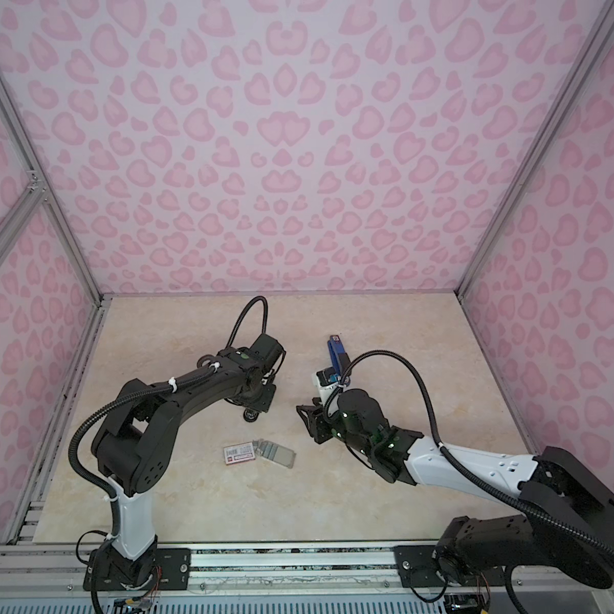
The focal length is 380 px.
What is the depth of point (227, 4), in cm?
72.2
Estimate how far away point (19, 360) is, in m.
0.894
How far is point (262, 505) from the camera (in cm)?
82.8
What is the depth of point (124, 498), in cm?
53.1
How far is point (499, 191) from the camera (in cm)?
100.6
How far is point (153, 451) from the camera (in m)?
0.489
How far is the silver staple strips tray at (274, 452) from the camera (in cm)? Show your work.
True size ≈ 10.7 cm
Opposite edges: (252, 445), (296, 459)
Size in the image = √((296 − 252)² + (459 − 445)²) = 46 px
Depth = focal length × true size / size in the image = 380 × 10.7 / 46 = 88.4 cm
